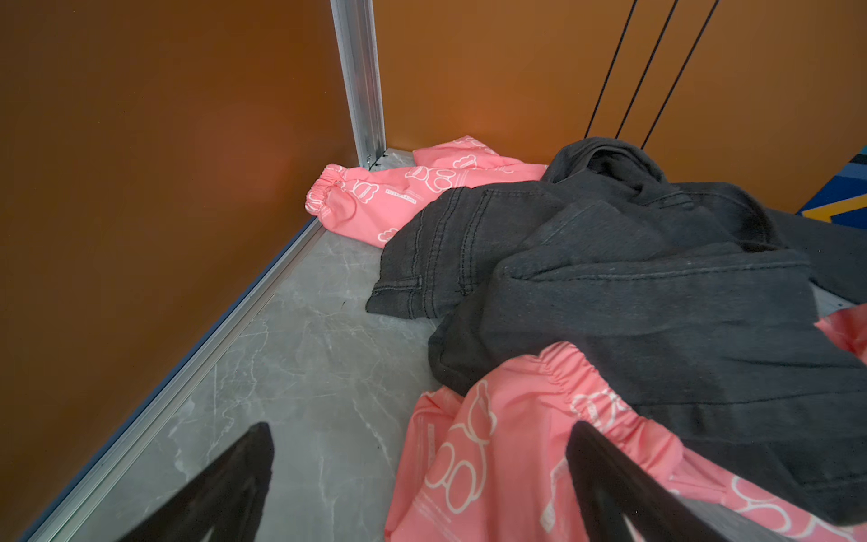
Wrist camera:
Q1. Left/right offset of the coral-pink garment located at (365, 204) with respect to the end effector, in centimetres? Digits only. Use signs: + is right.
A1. -6.9

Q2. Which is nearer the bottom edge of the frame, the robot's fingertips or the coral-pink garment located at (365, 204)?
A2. the robot's fingertips

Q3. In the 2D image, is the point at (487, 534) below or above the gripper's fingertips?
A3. below

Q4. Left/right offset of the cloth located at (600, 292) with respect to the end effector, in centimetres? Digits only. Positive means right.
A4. 11.1

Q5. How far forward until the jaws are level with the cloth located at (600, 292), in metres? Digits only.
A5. 0.099

